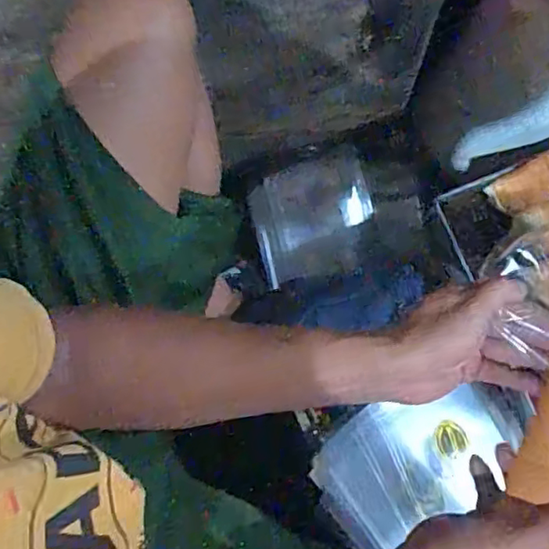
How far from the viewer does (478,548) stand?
399 millimetres

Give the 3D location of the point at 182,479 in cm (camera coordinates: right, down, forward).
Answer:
(-8.2, 18.4, 56.1)

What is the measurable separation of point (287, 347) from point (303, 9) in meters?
0.397

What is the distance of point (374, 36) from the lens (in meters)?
0.668

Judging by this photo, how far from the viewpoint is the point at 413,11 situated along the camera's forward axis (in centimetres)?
63.8

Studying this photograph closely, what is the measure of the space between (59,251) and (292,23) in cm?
35.8

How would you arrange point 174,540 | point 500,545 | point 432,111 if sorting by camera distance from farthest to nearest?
1. point 432,111
2. point 174,540
3. point 500,545

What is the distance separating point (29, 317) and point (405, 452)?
401mm

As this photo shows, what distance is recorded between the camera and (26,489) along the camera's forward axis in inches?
13.29

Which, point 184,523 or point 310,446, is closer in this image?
point 184,523

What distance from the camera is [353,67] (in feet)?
2.343

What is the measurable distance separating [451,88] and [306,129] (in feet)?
0.669

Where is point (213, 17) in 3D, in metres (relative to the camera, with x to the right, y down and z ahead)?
(-0.066, -0.277, 0.621)

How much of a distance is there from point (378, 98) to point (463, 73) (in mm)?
112

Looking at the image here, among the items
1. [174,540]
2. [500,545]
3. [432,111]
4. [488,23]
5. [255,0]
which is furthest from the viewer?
[432,111]

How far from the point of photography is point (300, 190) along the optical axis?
84.6 centimetres

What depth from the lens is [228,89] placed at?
2.398ft

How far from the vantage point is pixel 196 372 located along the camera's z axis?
0.422 meters

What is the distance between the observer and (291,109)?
0.776 m

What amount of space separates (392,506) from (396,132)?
0.479 meters

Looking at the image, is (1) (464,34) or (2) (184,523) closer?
(2) (184,523)

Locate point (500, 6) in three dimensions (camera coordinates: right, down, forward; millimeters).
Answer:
(268, -317, 660)

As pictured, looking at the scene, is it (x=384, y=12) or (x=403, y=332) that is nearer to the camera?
(x=403, y=332)
